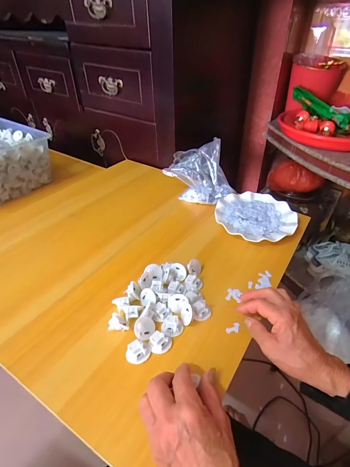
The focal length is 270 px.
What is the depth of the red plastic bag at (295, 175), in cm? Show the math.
Edge pixels: (266, 180), (324, 179)
True size ≈ 23.2 cm
Apparent size = √((324 - 266)² + (180 - 179)²) = 58 px
Depth = focal length · true size / apparent size = 270 · 23.2 / 58 = 108.0 cm
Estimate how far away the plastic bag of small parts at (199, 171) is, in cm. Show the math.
Edge pixels: (162, 172), (220, 151)
True size ≈ 15.7 cm
Apparent size = √((220 - 162)² + (172 - 151)²) = 62 px
Depth = focal length · true size / apparent size = 270 · 15.7 / 62 = 68.4 cm
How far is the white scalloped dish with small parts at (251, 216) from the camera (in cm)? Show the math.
Edge pixels: (214, 211), (297, 223)
True size ≈ 19.6 cm
Apparent size = √((297 - 214)² + (223 - 211)²) = 84 px
Depth = focal length · true size / apparent size = 270 · 19.6 / 84 = 63.0 cm
